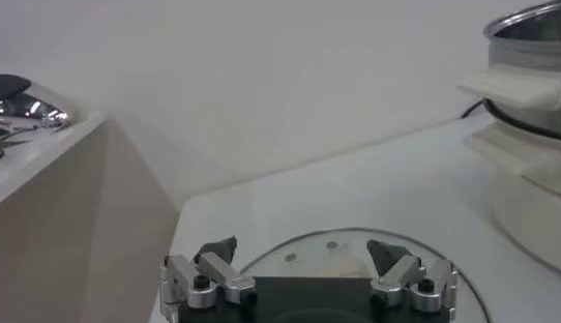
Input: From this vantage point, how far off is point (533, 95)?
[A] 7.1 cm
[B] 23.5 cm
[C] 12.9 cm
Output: [B] 23.5 cm
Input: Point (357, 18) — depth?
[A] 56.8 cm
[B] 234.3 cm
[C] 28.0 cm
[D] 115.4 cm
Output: [A] 56.8 cm
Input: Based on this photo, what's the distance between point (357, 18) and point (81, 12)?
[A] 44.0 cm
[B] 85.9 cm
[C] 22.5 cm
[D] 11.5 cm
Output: [A] 44.0 cm
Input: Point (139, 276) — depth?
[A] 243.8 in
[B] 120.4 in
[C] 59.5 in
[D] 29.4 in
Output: [D] 29.4 in
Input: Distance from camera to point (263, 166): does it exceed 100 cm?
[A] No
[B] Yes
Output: [A] No
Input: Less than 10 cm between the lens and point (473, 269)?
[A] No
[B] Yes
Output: [A] No
